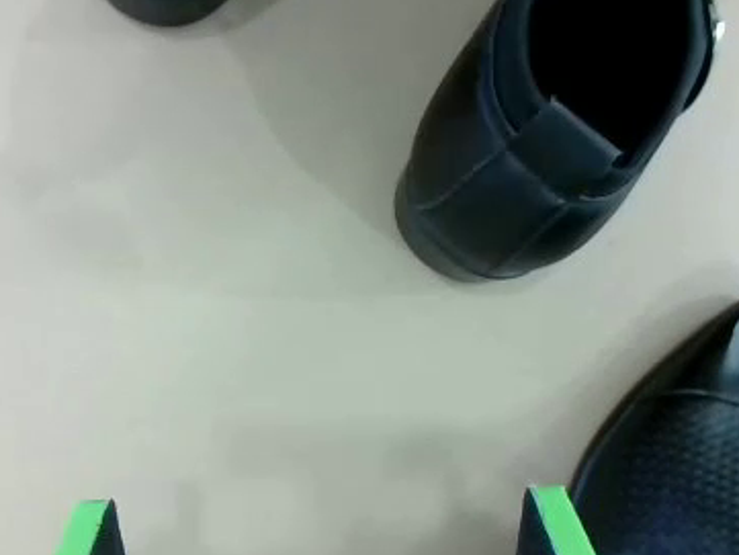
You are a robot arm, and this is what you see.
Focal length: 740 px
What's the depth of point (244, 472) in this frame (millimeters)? 254 mm
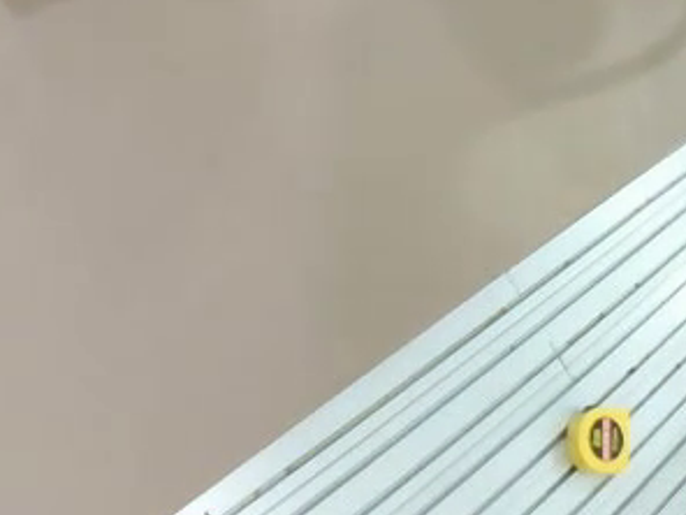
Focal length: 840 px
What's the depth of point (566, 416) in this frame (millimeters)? 723 mm
